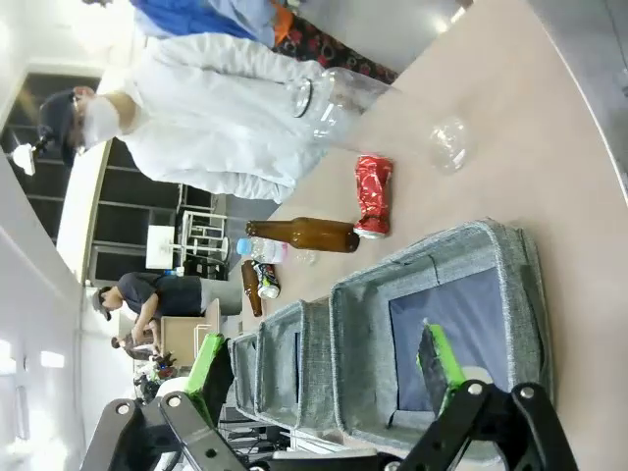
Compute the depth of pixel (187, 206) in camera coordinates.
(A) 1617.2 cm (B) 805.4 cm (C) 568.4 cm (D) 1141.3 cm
(C)
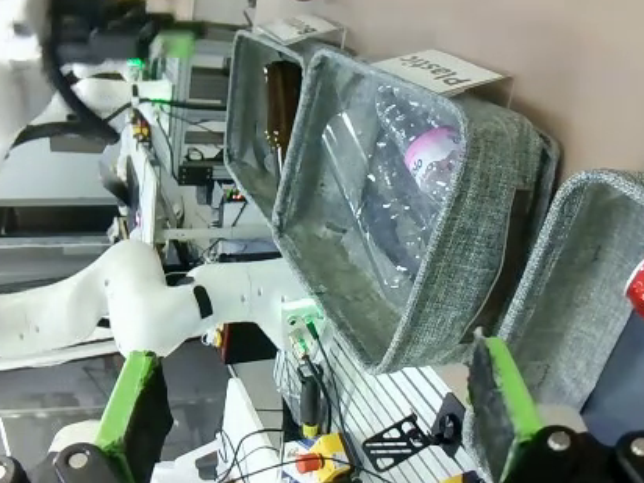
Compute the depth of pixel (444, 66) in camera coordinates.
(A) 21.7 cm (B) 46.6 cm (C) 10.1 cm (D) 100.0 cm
(B)
